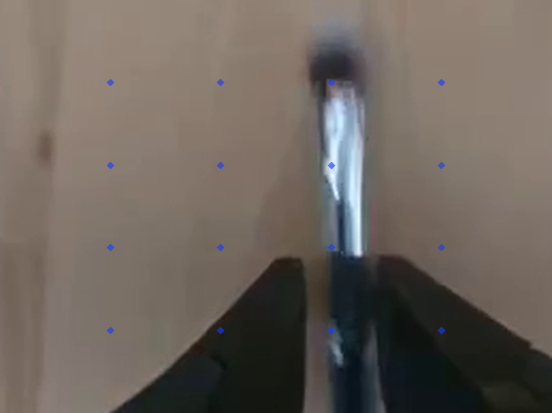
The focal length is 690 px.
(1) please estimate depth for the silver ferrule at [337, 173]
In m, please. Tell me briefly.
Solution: Somewhere near 0.100 m.
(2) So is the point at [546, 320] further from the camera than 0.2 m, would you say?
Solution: no
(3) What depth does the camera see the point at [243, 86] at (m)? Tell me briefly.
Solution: Estimated at 0.099 m.
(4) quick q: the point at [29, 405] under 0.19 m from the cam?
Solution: yes
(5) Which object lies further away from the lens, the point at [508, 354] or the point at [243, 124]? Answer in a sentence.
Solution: The point at [243, 124] is the more distant one.
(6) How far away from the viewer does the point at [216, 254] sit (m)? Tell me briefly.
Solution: 0.102 m or so.
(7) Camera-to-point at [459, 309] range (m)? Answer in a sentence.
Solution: The point at [459, 309] sits about 0.086 m away.
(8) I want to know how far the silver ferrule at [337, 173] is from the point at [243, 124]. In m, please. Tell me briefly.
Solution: 0.015 m
